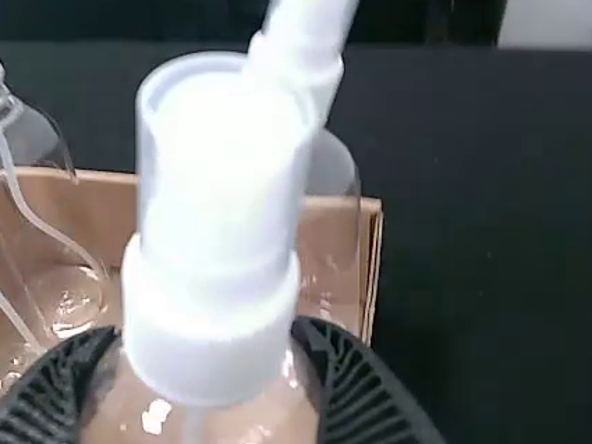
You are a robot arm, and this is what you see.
Compute the depth of pixel (52,132) in camera coordinates. Report lengths in cm.
Answer: 20.7
Compute the depth of pixel (543,163) in camera coordinates. Report lengths in cm.
Answer: 29.0
Compute the depth of pixel (53,57) in camera coordinates. Report lengths in cm.
Answer: 38.9
